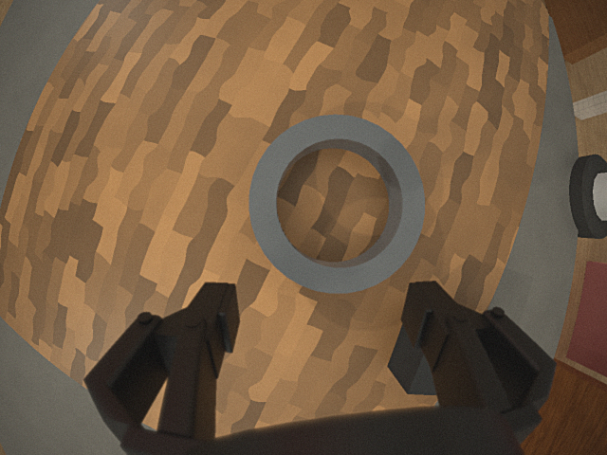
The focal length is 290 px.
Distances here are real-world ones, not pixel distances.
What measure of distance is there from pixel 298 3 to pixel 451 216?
0.205 meters

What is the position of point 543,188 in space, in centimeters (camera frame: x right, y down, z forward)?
(22.2, -3.6, 20.6)

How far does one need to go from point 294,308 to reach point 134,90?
0.199 meters

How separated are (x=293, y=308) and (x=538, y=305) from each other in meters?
0.230

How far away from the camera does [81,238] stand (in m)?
0.180

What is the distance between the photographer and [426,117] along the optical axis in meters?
0.195

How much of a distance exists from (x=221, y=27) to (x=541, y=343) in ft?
1.332

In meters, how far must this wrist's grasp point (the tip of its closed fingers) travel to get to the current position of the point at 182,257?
0.122

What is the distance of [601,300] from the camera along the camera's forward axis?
0.948 metres

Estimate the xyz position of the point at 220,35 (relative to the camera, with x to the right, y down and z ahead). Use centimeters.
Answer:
(-6.2, -14.5, 18.3)

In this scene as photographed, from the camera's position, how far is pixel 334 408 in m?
0.197

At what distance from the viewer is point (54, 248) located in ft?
0.583

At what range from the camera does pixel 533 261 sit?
20.7 cm

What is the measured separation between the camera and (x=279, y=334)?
0.631 feet

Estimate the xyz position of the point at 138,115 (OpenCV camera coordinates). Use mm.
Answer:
(-120, -82, 181)

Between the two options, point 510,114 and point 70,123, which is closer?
point 70,123

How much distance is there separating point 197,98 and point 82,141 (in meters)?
0.102

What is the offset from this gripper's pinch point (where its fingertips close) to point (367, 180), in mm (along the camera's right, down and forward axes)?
(36, -59, 91)

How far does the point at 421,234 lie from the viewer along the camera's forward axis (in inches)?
7.76

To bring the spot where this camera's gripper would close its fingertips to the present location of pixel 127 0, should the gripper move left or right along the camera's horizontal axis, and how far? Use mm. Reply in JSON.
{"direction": "left", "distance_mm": 165}

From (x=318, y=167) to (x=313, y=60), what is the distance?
0.266 ft

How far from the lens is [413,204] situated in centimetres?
17.1
